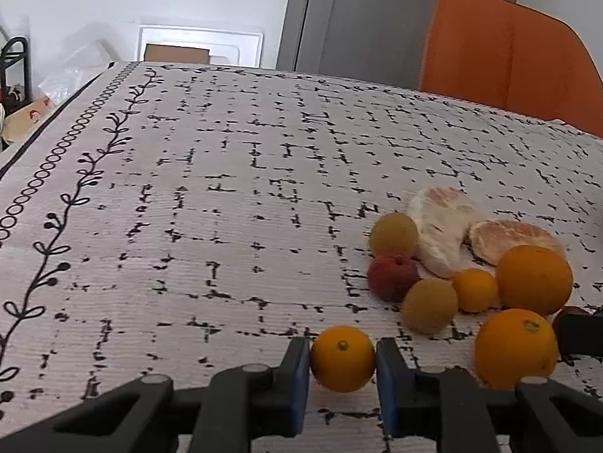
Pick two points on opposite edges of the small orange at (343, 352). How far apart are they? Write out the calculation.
True size ≈ 2.2 cm
Opposite edges: (343, 325), (343, 393)
Apparent size = 393 − 325 = 68 px
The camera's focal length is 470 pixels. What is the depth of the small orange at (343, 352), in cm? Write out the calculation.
Distance from the camera = focal length × true size ÷ apparent size = 470 × 2.2 ÷ 68 = 15.2 cm
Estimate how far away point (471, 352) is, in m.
0.21
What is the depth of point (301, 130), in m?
0.38
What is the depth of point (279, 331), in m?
0.20
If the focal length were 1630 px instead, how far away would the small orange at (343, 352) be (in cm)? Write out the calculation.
Distance from the camera = focal length × true size ÷ apparent size = 1630 × 2.2 ÷ 68 = 52.7 cm
